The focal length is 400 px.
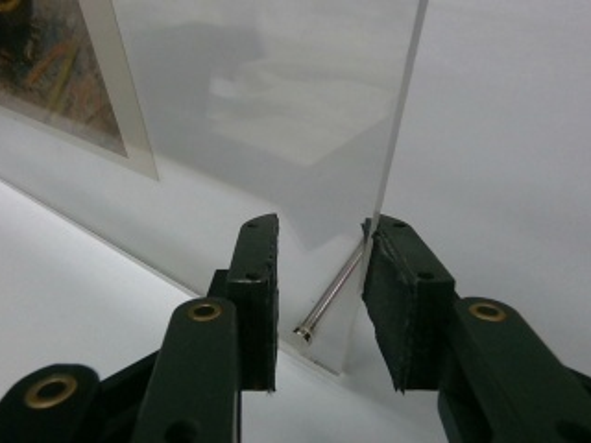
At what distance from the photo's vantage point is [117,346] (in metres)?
0.152

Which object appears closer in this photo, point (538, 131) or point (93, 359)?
point (93, 359)

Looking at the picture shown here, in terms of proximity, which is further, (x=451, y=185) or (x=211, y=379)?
(x=451, y=185)

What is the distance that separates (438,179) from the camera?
0.183 metres

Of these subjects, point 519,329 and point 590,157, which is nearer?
point 519,329

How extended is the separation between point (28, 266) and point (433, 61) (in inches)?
9.32

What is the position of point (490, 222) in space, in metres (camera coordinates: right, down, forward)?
(0.081, 0.000, 0.167)

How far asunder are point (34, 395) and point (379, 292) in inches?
2.68

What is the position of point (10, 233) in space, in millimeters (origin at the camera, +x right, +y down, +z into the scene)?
(-140, 6, 192)

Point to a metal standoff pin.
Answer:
[333, 298]

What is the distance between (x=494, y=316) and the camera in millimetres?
70

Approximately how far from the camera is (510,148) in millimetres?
189

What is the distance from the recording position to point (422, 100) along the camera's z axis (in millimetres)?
214

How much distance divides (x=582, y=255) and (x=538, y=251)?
0.016m

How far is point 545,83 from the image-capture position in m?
0.212

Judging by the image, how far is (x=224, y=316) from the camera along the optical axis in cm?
7.0

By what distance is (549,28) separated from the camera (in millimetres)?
240

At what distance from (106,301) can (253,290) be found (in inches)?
4.52
